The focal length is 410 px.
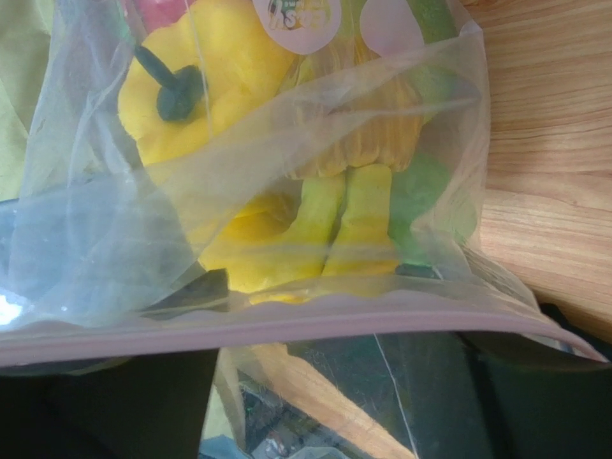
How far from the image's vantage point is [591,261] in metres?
0.194

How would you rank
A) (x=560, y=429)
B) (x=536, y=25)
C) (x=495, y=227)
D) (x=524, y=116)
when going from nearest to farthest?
1. (x=560, y=429)
2. (x=536, y=25)
3. (x=524, y=116)
4. (x=495, y=227)

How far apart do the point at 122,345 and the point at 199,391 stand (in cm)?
4.4

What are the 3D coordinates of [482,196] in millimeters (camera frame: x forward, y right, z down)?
(215, 93, -17)

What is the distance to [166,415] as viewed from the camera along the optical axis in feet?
0.303

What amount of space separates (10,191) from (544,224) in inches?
17.63

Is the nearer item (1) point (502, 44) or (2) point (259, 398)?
(1) point (502, 44)

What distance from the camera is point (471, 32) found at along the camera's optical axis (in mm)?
179

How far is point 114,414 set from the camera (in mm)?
69

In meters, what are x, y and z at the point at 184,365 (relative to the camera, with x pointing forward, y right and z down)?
(0.104, -0.031, 0.034)

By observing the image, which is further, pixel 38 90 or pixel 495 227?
pixel 38 90

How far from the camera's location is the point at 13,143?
14.50 inches

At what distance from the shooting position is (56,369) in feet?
0.204

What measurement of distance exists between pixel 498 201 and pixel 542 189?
0.023 meters

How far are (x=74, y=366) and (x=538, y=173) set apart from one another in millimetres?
199

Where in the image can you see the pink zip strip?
(195, 330)

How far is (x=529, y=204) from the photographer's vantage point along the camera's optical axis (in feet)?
0.662

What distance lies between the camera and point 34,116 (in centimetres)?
35.6
